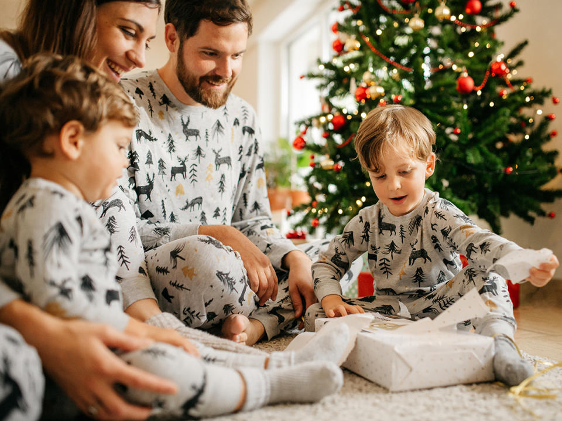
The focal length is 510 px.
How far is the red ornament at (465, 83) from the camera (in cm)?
194.7
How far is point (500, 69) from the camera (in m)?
2.018
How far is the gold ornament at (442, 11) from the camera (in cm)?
208.8
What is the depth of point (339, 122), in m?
2.184
